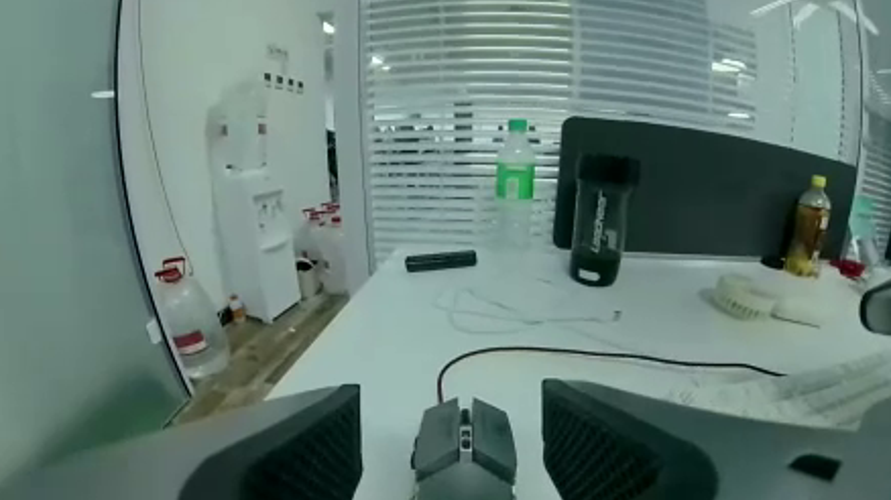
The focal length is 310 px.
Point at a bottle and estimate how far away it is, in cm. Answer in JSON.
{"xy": [515, 169], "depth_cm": 45.4}
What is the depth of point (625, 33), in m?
0.479
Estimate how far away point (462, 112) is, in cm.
55.3
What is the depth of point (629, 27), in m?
0.474
